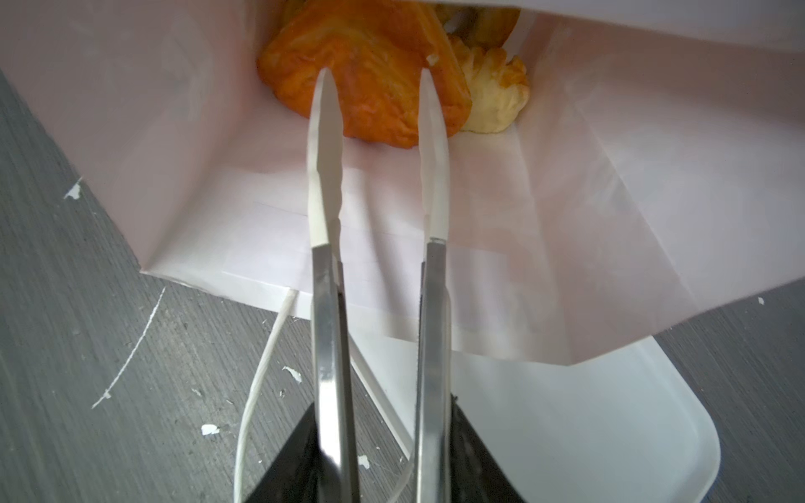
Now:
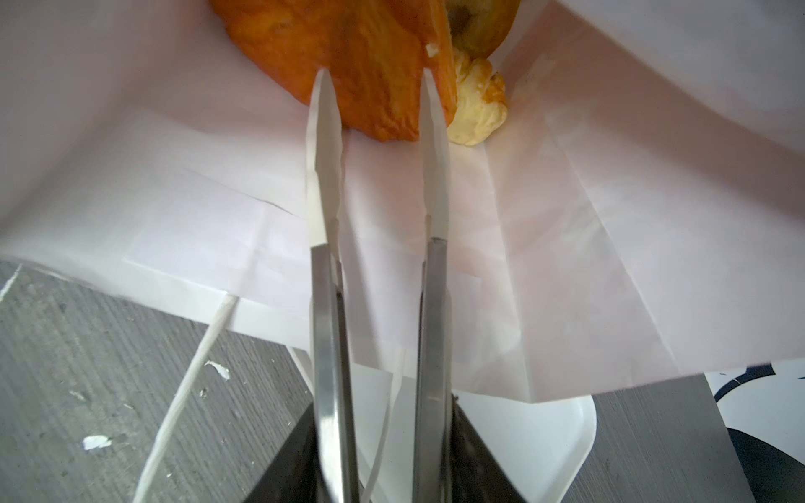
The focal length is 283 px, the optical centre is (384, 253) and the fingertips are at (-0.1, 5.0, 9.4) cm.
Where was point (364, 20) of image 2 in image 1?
[367, 56]
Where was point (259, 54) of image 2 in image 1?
[297, 104]
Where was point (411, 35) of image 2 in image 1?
[412, 53]
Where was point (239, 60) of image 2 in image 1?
[285, 113]
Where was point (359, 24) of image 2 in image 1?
[363, 61]
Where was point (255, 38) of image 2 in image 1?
[292, 93]
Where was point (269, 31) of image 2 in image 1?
[301, 86]
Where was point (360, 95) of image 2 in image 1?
[378, 115]
